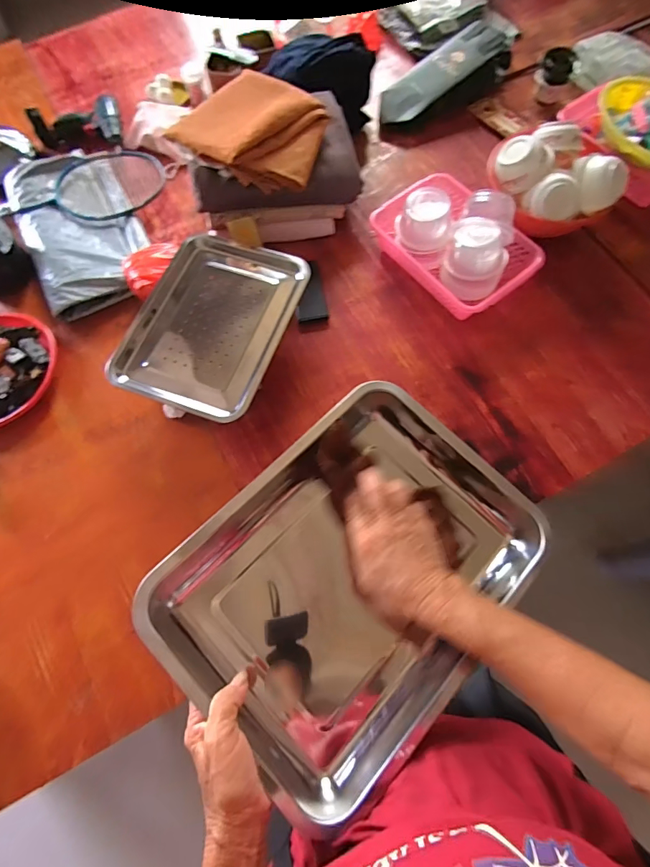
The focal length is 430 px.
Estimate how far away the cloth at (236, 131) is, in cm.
83.4
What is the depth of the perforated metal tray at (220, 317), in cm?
78.5
